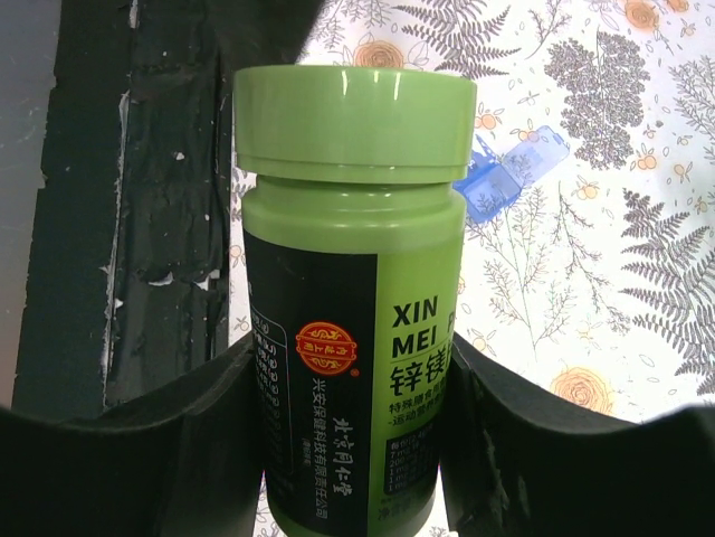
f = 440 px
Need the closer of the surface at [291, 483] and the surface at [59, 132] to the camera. surface at [291, 483]
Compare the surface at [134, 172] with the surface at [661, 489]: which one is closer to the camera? surface at [661, 489]
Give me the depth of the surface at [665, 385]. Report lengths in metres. 0.301
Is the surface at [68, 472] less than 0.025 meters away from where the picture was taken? no
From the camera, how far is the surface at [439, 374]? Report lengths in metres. 0.099
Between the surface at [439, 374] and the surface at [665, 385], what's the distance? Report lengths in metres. 0.286
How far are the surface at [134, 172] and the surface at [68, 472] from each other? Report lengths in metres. 0.309
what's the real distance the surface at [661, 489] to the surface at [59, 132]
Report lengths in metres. 0.386
